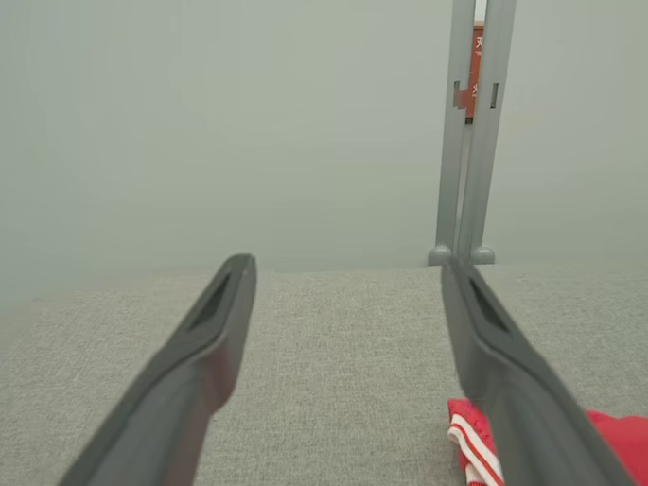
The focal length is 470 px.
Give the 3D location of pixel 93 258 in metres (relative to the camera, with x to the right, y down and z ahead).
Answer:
(-0.383, 0.025, 0.773)

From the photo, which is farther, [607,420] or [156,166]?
[156,166]

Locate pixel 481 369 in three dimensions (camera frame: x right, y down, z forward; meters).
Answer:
(0.029, 0.023, 0.085)

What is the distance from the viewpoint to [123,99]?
2.176ft

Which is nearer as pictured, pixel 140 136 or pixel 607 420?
pixel 607 420

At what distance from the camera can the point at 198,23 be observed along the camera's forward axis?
2.039 ft

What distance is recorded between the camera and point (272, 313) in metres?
0.387

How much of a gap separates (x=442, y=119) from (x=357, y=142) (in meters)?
0.129

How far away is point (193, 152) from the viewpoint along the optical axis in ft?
2.294

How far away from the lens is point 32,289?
2.612ft

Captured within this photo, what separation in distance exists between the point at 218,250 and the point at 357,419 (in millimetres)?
535

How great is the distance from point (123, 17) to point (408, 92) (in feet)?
1.309

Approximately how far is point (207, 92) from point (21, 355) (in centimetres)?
43.1

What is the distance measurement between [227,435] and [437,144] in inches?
21.59

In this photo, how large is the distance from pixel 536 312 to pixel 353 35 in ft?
1.469

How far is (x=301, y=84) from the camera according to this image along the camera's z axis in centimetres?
65.8

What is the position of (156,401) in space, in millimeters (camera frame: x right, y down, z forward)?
(-25, 24, 69)

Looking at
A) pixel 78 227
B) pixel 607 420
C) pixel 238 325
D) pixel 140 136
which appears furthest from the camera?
pixel 78 227

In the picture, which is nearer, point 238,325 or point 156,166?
point 238,325

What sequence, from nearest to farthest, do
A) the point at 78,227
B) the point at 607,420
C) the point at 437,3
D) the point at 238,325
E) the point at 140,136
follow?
the point at 238,325 < the point at 607,420 < the point at 437,3 < the point at 140,136 < the point at 78,227

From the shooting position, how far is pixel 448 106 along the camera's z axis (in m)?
0.672

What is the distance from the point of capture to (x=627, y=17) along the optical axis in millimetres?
606

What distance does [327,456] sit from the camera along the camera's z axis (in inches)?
10.08
